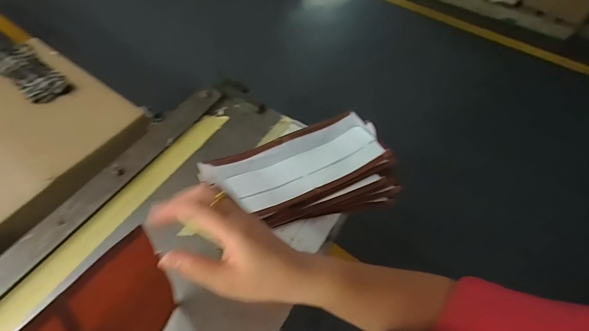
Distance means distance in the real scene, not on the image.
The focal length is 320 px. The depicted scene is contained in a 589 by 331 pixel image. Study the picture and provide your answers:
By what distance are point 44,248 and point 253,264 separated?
31.3 cm

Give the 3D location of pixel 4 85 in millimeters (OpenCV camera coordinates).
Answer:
(-673, -185, 734)

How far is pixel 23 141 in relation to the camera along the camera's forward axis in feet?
2.24

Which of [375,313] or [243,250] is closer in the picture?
[243,250]

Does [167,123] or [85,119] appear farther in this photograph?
[85,119]

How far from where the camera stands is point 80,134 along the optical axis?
2.432 feet

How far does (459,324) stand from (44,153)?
0.83 metres

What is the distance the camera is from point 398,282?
0.33 meters

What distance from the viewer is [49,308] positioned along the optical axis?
20.6 centimetres

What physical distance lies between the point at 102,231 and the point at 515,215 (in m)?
0.75

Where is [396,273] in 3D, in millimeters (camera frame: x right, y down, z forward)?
(109, 115, 338)

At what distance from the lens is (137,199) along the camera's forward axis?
0.44m

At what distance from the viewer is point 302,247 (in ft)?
1.30

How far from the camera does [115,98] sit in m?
0.78

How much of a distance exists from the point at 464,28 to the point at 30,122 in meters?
1.77

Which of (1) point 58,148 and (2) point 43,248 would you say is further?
(1) point 58,148

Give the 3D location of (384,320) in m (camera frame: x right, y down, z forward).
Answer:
(0.090, 0.155, 0.315)

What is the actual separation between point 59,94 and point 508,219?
3.470 feet

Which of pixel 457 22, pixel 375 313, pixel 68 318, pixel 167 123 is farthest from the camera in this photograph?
pixel 457 22

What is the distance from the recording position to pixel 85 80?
0.77m

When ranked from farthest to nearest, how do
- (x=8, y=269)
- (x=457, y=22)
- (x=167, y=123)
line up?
(x=457, y=22), (x=167, y=123), (x=8, y=269)

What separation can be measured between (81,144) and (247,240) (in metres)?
0.69

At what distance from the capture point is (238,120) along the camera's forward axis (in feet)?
1.70
